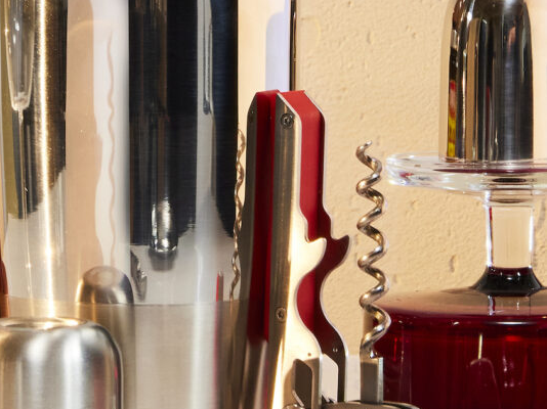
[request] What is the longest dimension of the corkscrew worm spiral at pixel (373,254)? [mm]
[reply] About 56 millimeters
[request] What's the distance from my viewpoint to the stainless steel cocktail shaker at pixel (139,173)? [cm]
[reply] About 60.3 centimeters
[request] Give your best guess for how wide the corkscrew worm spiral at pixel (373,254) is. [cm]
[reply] About 0.7 centimeters
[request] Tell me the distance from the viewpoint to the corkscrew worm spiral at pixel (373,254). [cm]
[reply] About 62.7 centimeters
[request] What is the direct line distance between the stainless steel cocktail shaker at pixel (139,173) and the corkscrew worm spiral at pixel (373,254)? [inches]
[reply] About 2.7 inches
